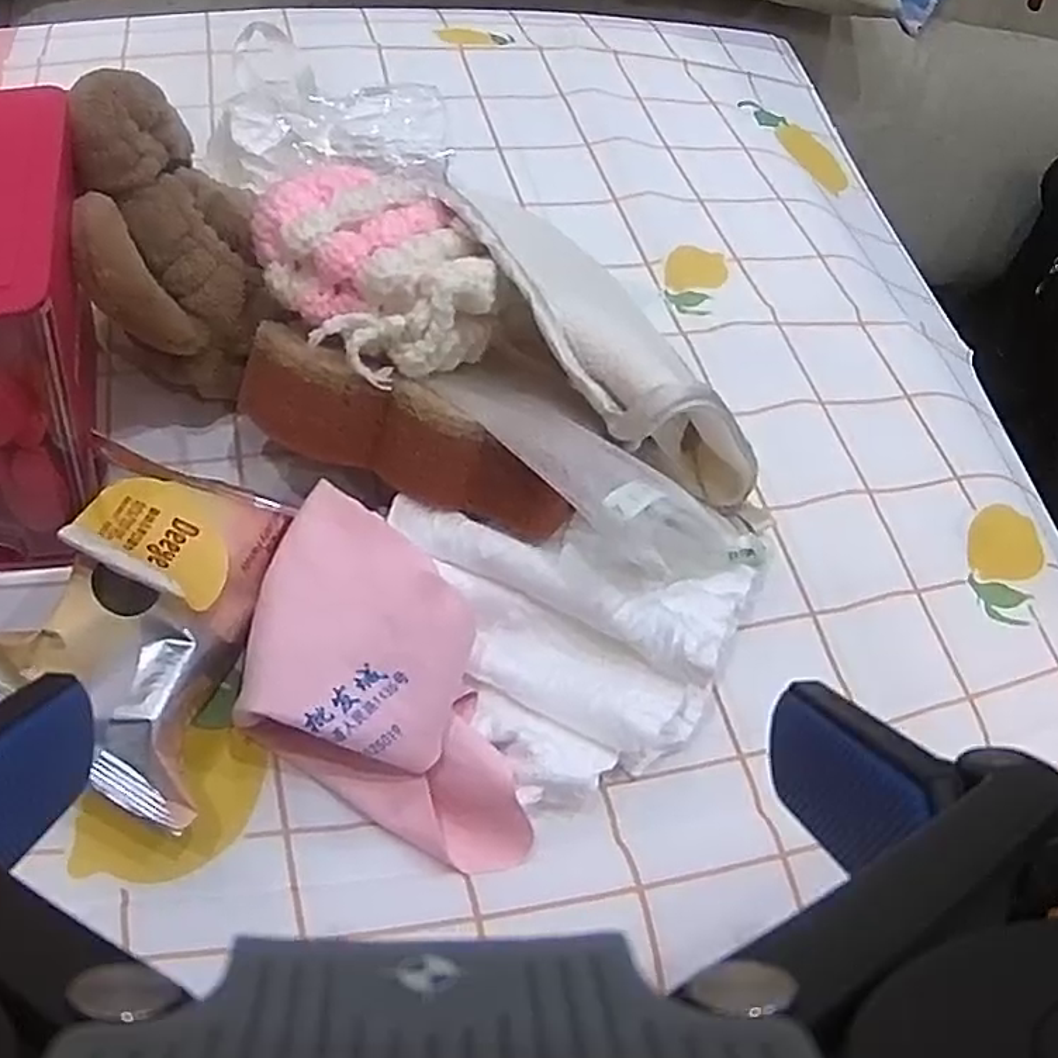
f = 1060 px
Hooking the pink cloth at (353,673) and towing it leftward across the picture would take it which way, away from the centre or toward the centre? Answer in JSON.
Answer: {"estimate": "away from the centre"}
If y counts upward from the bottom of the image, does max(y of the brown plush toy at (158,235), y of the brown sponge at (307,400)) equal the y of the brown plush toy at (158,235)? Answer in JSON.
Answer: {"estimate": "yes"}
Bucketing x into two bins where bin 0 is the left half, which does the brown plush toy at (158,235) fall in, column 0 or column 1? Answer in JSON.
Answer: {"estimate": "column 0"}
